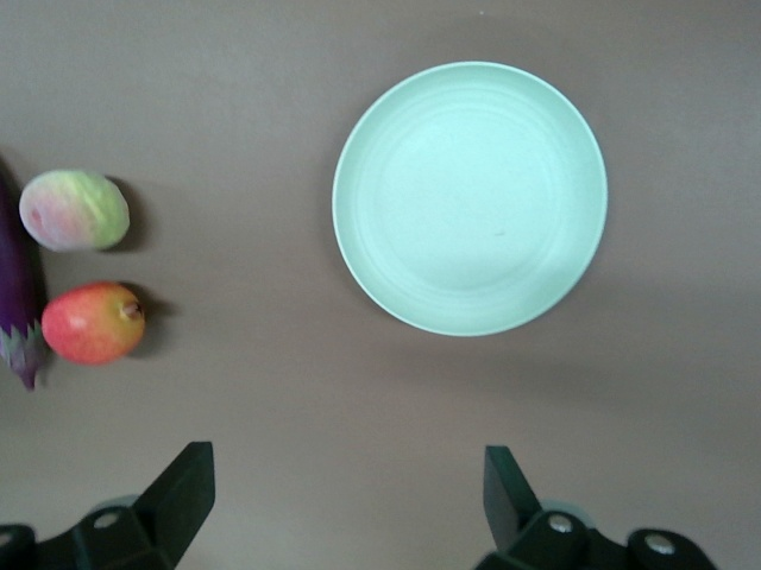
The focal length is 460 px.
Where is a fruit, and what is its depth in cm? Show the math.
Pixel: (73, 210)
Edges: (71, 170), (76, 250)
Apparent span = sqrt((76 - 71)**2 + (250 - 170)**2) = 80 px
True span ~ 6.7 cm
Distance = focal length * true span / apparent span = 460 * 6.7 / 80 = 38.5 cm
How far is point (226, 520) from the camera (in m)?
0.516
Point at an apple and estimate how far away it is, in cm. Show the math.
Pixel: (93, 323)
Edges: (80, 286), (106, 363)
Apparent span = sqrt((106 - 80)**2 + (363 - 286)**2) = 81 px
True span ~ 7.2 cm
Distance = focal length * true span / apparent span = 460 * 7.2 / 81 = 40.9 cm
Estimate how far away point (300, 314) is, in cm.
44.7
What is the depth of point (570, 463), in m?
0.460
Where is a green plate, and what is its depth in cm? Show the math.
Pixel: (471, 187)
Edges: (470, 62), (470, 335)
Apparent span = 335 - 62 = 273 px
True span ~ 22.7 cm
Distance = focal length * true span / apparent span = 460 * 22.7 / 273 = 38.2 cm
